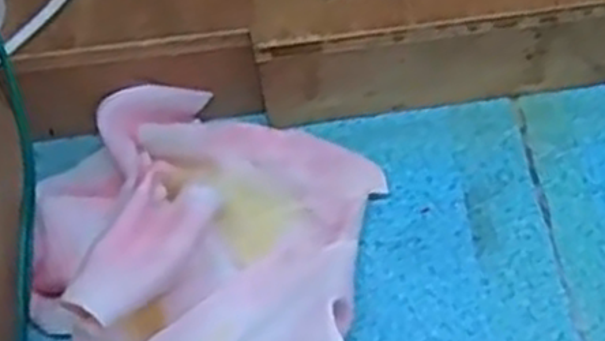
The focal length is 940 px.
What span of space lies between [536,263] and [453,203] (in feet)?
0.165

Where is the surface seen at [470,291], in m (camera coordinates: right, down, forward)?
(0.076, 0.055, 0.428)

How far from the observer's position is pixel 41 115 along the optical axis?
20.02 inches

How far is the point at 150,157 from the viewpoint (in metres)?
0.447

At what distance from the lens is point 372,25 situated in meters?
0.445

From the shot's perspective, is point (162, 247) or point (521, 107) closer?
point (162, 247)

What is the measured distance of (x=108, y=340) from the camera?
40.6 centimetres

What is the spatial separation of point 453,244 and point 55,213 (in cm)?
17.9

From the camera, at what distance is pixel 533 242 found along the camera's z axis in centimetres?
43.7

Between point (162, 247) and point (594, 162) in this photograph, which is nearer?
point (162, 247)

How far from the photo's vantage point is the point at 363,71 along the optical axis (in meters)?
0.473

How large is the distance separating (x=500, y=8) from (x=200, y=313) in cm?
19.8

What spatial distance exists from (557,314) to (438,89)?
0.136 m

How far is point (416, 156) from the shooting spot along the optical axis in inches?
18.56

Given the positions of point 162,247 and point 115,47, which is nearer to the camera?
point 162,247

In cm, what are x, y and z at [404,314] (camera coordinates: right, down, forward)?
(4.6, 6.4, 42.6)

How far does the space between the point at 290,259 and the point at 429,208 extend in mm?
71

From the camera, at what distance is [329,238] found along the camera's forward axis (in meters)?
0.441

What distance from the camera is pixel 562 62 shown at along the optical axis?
0.479m

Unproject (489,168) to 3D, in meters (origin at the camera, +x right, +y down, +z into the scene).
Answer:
(0.093, -0.001, 0.463)
